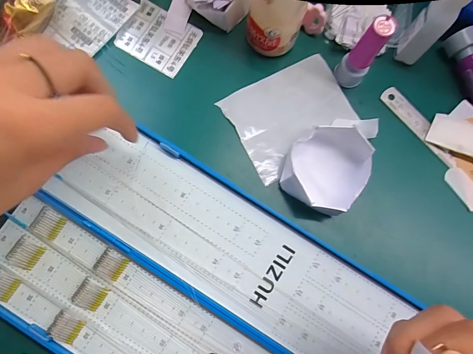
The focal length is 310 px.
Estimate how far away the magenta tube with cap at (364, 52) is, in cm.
23.8
